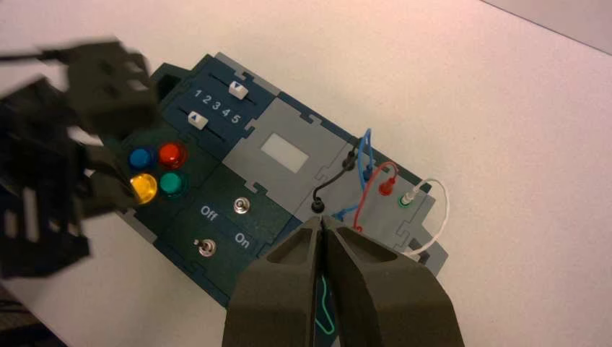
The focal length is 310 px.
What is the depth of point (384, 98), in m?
0.451
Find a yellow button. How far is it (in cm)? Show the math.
Position in the image: (143, 186)
Edge pixels: (139, 173), (150, 201)
Size in the image = √((150 - 139)² + (201 - 173)²) = 30 px
Physical size ≈ 3.2 cm
Distance from the camera = focal length × physical size / size in the image = 310 × 3.2 / 30 = 33.1 cm
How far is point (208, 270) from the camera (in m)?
0.301
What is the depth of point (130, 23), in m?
0.513
